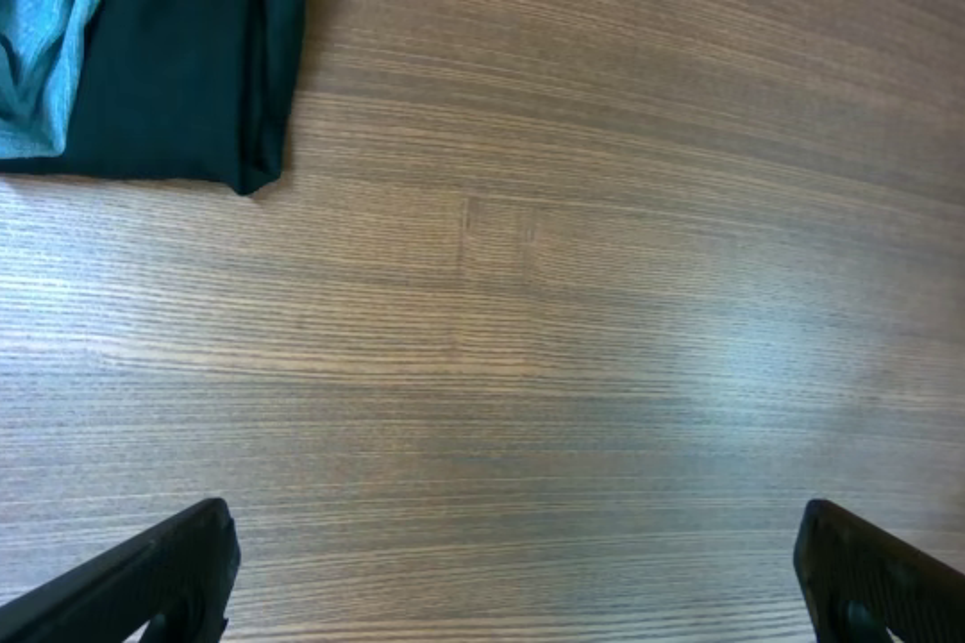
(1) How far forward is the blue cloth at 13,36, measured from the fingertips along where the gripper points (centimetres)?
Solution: 17 centimetres.
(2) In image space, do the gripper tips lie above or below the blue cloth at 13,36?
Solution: Below.
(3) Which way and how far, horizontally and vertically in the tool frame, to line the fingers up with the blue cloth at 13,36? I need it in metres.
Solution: Left 0.19 metres, then up 0.07 metres.
